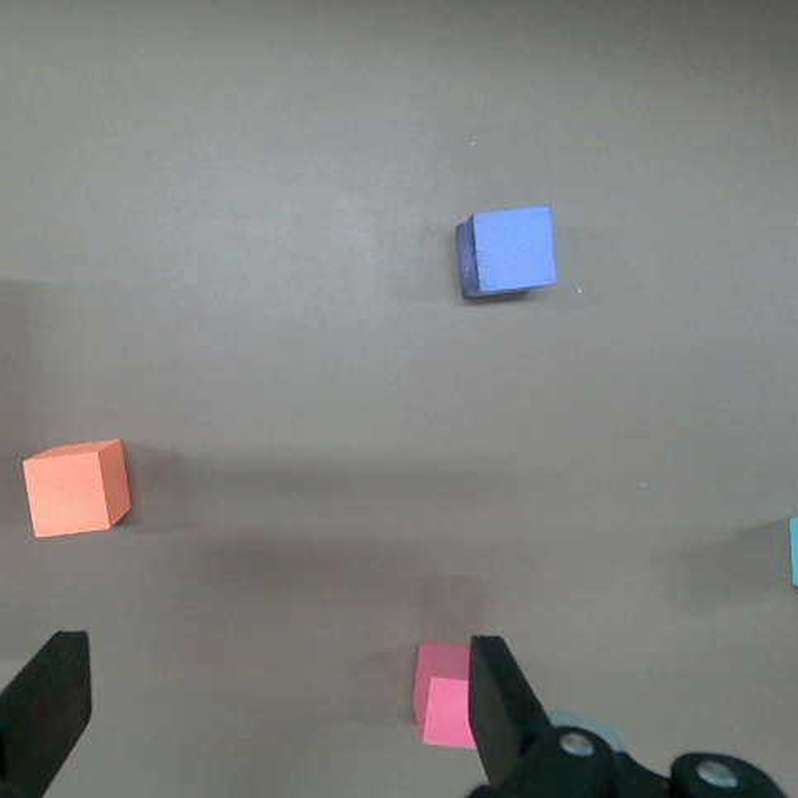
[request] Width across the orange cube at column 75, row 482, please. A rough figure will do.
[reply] approximately 78 millimetres
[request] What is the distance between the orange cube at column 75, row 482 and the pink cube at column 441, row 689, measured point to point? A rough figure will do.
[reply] approximately 332 millimetres
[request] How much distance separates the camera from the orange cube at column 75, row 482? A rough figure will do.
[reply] approximately 493 millimetres
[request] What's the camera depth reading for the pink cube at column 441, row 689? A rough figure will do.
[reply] approximately 516 millimetres
